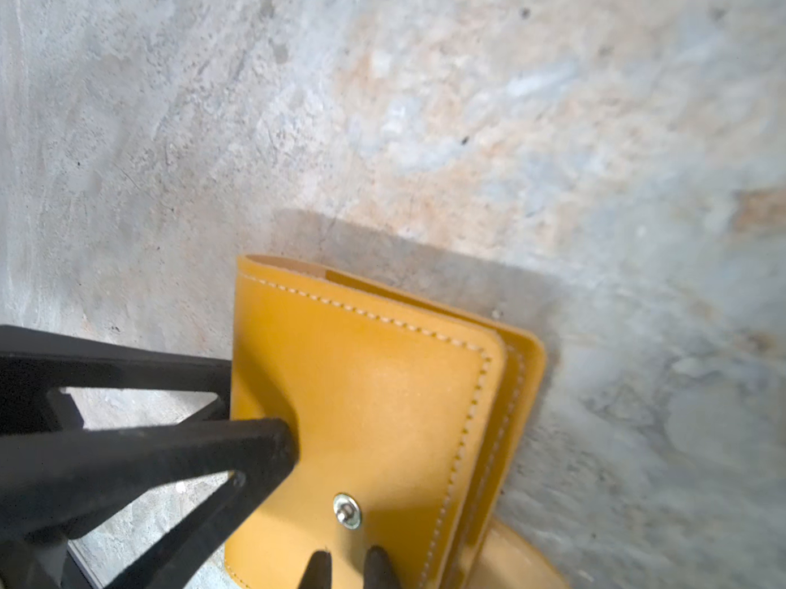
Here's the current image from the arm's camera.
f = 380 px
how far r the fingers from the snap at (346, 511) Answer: 0.5 inches
